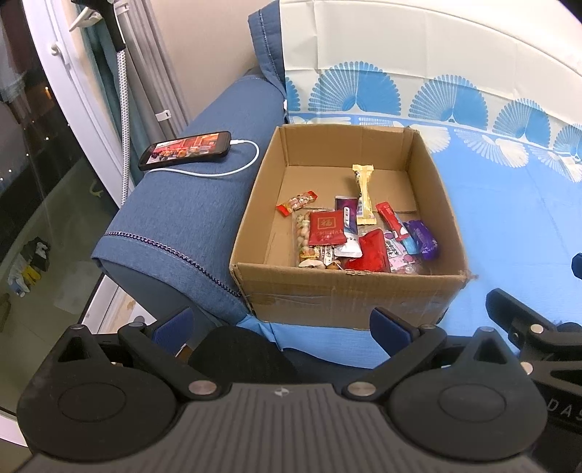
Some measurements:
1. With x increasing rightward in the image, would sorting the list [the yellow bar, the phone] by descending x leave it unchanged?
yes
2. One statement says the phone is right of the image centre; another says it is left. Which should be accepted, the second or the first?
the second
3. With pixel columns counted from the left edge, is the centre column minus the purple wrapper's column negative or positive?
negative
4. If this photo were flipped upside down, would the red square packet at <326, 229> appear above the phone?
yes
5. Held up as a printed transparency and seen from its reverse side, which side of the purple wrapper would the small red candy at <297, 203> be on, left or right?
right
